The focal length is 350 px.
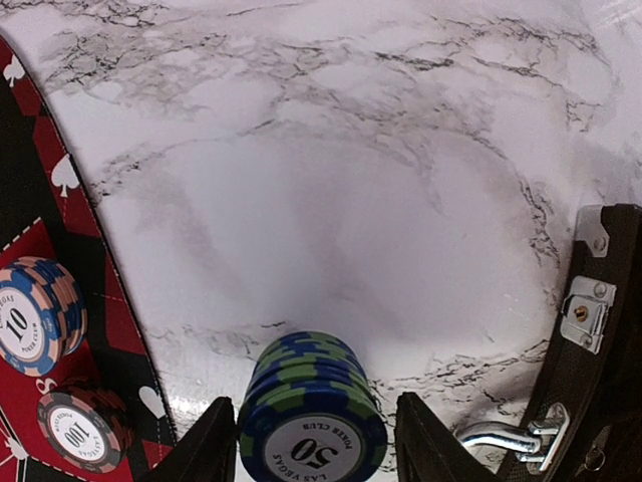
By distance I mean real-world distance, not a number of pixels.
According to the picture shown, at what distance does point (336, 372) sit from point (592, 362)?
0.337 feet

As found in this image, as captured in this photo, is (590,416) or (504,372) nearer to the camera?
(590,416)

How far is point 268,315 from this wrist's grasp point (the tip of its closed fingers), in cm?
3.8

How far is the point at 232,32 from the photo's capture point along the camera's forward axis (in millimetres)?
105

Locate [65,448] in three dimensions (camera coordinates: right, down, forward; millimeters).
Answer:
(-100, 85, 97)

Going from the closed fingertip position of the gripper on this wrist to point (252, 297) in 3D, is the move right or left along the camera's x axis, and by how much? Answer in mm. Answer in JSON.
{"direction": "left", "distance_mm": 22}

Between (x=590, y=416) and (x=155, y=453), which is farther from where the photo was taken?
(x=155, y=453)

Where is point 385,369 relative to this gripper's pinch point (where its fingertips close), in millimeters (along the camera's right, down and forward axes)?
(26, -3, 29)

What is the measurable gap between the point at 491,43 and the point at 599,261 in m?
0.097

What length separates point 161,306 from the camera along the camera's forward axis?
0.373 feet

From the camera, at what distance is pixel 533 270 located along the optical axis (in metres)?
0.123

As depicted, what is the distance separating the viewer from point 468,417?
128 mm

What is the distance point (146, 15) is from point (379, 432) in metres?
0.158

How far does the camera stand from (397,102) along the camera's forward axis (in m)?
0.112

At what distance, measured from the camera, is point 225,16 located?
104mm

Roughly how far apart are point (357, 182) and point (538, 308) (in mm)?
96

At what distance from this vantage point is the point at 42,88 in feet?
0.329

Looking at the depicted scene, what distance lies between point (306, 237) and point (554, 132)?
114mm

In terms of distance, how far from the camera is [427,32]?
0.360 ft

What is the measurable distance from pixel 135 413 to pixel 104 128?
11.1 centimetres

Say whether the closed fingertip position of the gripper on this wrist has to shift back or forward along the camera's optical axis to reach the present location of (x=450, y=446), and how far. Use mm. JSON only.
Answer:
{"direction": "back", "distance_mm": 30}

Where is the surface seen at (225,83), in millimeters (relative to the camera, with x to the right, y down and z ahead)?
(-30, -52, 107)

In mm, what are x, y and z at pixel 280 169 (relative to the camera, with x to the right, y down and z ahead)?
(-11, -23, 112)

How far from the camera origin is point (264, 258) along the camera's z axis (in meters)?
0.115
